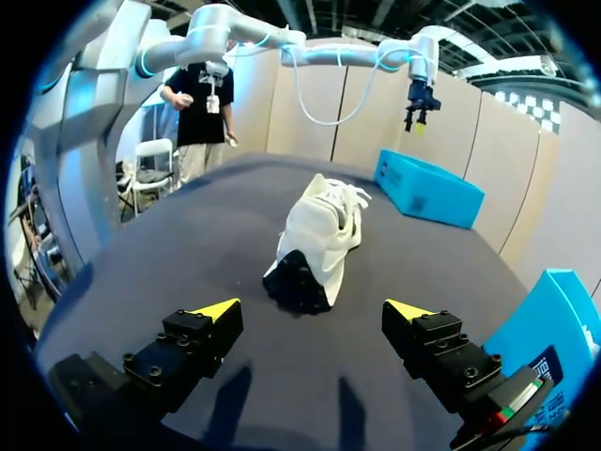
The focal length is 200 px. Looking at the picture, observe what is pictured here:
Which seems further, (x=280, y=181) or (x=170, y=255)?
(x=280, y=181)

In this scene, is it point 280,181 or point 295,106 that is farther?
point 295,106

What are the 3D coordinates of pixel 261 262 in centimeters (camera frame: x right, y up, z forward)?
(-7.4, -4.5, 27.3)

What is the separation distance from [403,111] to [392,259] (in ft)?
5.996

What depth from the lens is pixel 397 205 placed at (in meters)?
0.552

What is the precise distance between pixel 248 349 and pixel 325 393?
0.084 meters

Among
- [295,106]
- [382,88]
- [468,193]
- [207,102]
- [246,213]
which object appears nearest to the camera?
[246,213]

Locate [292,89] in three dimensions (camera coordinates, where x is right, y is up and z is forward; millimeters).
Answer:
(-208, 1378, 1565)

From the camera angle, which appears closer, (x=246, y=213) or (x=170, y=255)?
(x=170, y=255)

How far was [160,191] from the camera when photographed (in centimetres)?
164.7

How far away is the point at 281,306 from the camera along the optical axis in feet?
0.701

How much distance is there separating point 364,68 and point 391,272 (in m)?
1.833

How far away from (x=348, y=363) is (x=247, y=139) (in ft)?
7.141

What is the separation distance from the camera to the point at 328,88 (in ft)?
4.724

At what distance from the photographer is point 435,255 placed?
35.7 centimetres

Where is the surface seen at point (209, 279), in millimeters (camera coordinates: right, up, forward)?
(-134, -62, 225)

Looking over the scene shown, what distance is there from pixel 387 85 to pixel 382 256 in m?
1.836

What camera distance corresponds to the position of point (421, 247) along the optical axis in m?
0.377

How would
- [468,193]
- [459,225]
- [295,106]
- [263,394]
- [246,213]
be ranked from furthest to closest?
1. [295,106]
2. [459,225]
3. [468,193]
4. [246,213]
5. [263,394]

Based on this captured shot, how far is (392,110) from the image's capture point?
4.934ft

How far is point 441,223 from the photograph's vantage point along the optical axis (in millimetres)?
523

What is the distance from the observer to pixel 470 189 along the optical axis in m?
0.458

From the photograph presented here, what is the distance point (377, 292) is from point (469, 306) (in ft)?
0.576
